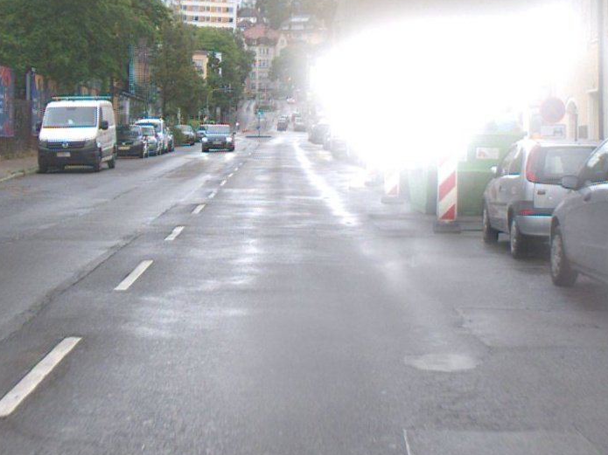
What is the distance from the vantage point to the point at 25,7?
63679 millimetres

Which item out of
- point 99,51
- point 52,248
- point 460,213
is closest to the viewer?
point 52,248

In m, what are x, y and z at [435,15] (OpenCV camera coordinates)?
(6.64, -10.20, 70.77)

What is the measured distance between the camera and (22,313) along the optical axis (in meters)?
11.8

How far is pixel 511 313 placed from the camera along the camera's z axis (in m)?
11.9

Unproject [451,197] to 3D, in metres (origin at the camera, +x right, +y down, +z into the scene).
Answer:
(2.26, -0.44, 21.70)

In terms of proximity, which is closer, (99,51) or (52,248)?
(52,248)

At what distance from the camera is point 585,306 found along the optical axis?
12621 mm

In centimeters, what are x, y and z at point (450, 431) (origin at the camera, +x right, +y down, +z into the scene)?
(77, 102, 747)

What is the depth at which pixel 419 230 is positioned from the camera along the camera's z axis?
21475mm

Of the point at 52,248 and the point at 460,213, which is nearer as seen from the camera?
the point at 52,248

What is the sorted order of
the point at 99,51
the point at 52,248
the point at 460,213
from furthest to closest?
the point at 99,51, the point at 460,213, the point at 52,248

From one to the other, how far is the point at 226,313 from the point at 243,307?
12.9 inches

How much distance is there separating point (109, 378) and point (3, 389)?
0.71 m

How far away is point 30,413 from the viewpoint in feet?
25.2

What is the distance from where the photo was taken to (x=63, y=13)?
62.6 m

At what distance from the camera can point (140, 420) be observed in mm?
7616

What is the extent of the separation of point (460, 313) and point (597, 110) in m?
24.8

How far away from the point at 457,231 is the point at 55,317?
11.2 m

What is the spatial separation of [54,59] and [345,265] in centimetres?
5062

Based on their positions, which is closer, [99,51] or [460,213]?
[460,213]

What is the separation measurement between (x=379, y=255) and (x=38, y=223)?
20.9ft

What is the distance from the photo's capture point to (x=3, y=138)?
53616 millimetres
